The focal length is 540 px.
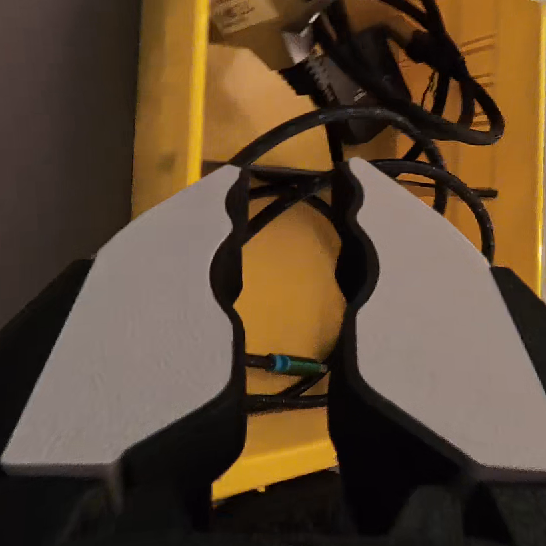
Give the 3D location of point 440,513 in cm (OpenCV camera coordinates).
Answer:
(1.8, 2.5, 6.1)

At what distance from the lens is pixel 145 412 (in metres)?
0.072

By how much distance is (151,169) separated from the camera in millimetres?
234

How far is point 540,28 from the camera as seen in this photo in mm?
281

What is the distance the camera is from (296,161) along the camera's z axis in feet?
1.057

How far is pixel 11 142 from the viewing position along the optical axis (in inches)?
9.58

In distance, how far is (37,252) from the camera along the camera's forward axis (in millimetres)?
256

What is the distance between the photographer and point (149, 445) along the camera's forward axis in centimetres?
6.9

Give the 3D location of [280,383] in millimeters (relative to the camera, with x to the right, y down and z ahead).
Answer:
(5, 63, 333)

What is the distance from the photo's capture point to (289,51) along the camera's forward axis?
0.238 metres

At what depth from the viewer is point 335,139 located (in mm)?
289

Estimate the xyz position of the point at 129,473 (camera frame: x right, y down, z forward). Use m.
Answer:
(-0.017, 0.023, 0.067)
